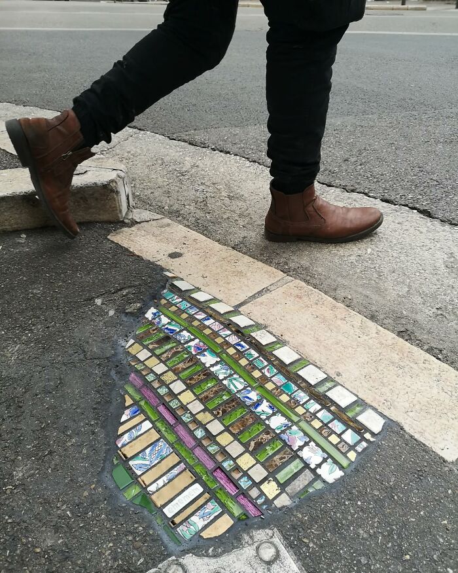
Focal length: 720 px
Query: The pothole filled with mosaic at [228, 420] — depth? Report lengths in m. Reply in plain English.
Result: It's 1.37 meters away.
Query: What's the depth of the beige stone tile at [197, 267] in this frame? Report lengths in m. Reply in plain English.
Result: Depth: 1.76 meters.
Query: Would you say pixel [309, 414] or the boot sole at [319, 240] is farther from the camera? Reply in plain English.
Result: The boot sole at [319, 240] is the more distant one.
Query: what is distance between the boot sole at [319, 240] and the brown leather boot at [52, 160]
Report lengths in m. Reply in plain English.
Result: They're about 0.69 meters apart.
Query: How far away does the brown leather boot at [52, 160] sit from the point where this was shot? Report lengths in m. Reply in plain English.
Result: Around 1.68 meters.
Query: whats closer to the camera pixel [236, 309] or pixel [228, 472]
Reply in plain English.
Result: Pixel [228, 472] is closer to the camera.
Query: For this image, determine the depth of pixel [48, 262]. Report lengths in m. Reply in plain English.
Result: Close to 1.77 meters.
